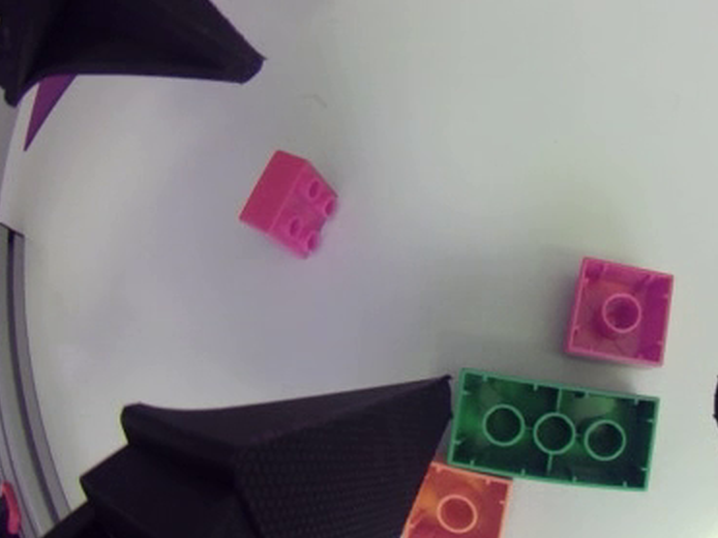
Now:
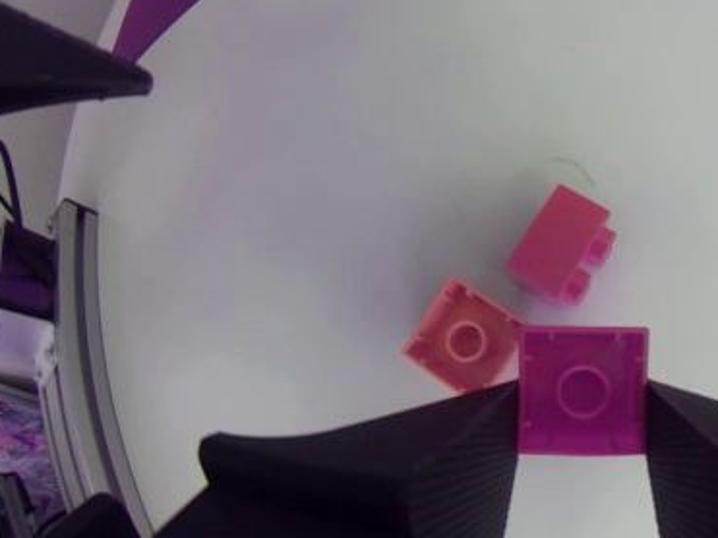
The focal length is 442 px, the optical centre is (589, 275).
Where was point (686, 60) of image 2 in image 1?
[413, 3]
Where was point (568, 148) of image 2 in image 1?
[312, 86]
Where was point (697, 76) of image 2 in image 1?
[420, 11]
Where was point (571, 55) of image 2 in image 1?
[327, 24]
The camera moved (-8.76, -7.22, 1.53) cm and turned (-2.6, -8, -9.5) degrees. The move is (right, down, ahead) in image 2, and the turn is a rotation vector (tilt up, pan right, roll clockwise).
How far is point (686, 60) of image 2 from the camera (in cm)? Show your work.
In image 1: (413, 3)
Lens distortion: too large to triangulate
Estimated depth ≈ 18.4 cm
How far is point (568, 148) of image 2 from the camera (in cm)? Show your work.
In image 1: (312, 86)
Lens distortion: too large to triangulate
Estimated depth ≈ 17.3 cm
